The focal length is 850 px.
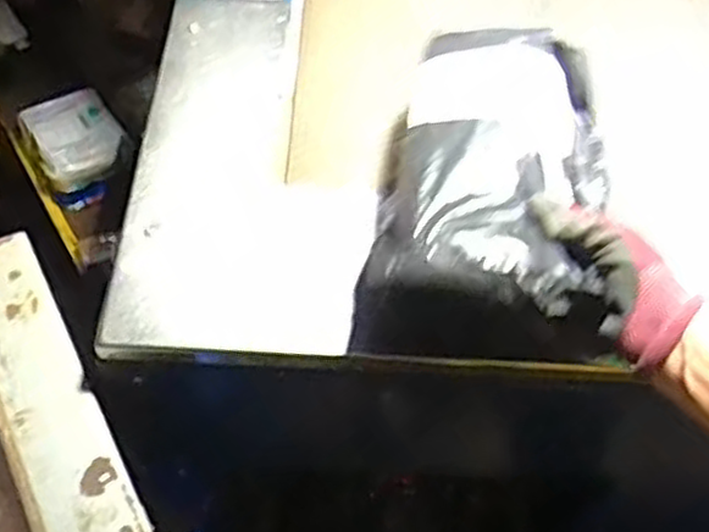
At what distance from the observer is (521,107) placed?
0.612m

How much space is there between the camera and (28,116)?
6.079 ft

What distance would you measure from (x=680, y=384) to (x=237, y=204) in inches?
15.63

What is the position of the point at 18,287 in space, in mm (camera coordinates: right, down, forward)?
(-266, 18, 673)

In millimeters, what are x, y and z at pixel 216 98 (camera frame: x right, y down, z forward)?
(-119, -144, 751)

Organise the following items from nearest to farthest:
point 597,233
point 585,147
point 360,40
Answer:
point 597,233
point 585,147
point 360,40

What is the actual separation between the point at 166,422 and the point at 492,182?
0.758 m

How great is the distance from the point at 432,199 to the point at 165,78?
0.316m

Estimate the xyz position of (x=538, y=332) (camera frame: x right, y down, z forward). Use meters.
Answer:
(0.118, 0.043, 0.544)

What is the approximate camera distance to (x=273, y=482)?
119.1 cm

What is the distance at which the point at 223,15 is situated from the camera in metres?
0.818

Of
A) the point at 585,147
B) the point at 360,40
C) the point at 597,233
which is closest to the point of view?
the point at 597,233

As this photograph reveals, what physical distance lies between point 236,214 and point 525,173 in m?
0.270

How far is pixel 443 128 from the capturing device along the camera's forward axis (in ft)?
1.934

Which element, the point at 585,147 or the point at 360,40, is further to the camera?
the point at 360,40

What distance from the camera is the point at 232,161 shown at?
0.729 m

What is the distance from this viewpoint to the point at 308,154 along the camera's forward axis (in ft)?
2.367

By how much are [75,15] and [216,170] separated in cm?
155.2

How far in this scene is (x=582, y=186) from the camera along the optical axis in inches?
23.16

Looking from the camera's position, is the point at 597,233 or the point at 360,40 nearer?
the point at 597,233

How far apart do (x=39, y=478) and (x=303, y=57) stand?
45.6cm

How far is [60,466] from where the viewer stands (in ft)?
1.902
